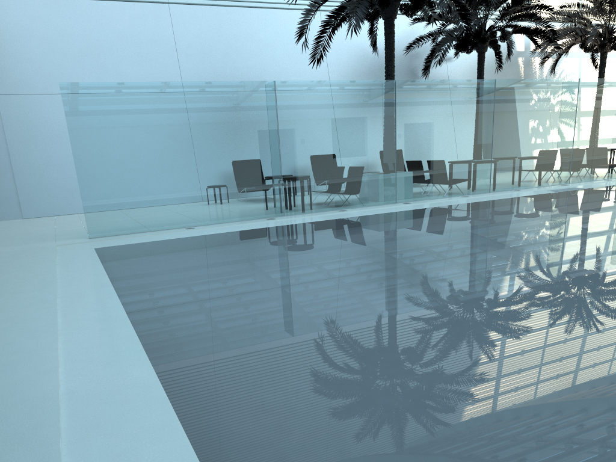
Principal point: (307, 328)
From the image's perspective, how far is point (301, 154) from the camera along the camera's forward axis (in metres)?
11.0

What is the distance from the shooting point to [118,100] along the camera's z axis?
9.32 m

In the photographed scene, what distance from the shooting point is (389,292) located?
5064 millimetres

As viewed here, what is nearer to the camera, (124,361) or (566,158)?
(124,361)

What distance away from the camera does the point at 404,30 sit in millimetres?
18791

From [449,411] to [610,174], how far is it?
15.4 metres

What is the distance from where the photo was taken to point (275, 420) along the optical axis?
278cm

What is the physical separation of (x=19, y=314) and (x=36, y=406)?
7.68 ft

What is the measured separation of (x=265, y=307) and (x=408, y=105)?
883 cm

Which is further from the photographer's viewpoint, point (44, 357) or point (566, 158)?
point (566, 158)

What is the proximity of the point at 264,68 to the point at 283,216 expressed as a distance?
8.21 m

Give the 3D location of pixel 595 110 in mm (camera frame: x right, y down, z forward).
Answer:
(7769, -5890, 14156)

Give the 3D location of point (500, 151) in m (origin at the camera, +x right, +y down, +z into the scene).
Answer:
(4.83, -4.44, 13.18)

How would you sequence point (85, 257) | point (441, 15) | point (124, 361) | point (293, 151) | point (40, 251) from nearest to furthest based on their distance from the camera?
point (124, 361)
point (85, 257)
point (40, 251)
point (293, 151)
point (441, 15)

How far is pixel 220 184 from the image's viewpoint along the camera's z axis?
10.5m

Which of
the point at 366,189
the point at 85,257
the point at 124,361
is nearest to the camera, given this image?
the point at 124,361

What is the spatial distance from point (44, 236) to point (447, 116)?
30.3ft

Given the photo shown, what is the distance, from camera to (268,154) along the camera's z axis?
35.2 feet

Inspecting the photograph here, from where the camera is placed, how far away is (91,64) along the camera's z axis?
14.8 meters

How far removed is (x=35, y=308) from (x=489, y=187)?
1147 centimetres

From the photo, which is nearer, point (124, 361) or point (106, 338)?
point (124, 361)

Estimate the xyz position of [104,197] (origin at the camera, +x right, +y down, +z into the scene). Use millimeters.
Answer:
(-3745, -2420, 9644)

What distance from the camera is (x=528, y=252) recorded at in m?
6.41
